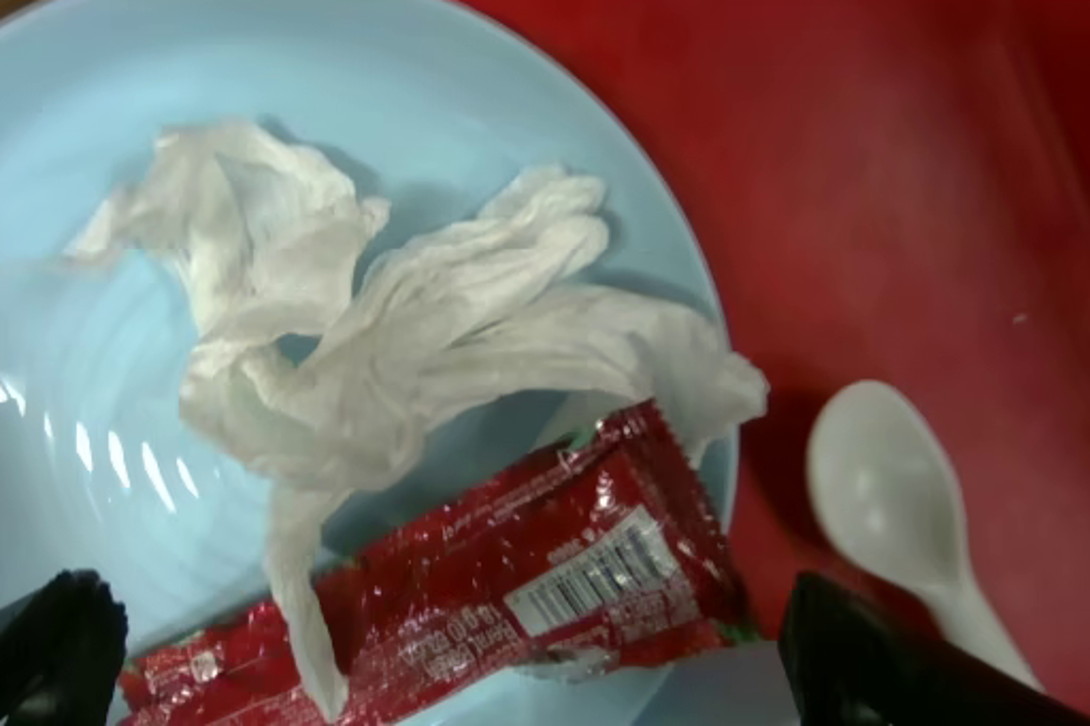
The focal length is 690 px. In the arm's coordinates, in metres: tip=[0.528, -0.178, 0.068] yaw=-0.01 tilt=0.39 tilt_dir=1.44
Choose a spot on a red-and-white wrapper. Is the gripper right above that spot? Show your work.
Red-and-white wrapper: at (567, 565)
Spot straight below the gripper: (437, 518)
Gap right in the image: about 0.025 m
Gap up in the image: about -0.008 m
Image right, in the arm's axes = (cos(yaw), sin(yaw)) = (cos(-0.01), sin(-0.01)) = (1.000, -0.010)
Image up, in the arm's axes = (-sin(yaw), cos(yaw)) = (0.010, 1.000)
Move = gap right * image right + gap up * image up = 0.025 * (1.000, -0.010) + (-0.008) * (0.010, 1.000) = (0.025, -0.008) m
Target = tip + move = (0.528, -0.178) + (0.025, -0.008) = (0.553, -0.186) m
Length of the move = sqrt(0.025^2 + (-0.008)^2) = 0.026 m
Lined up (within 0.02 m)? 0.026 >= 0.02, so no
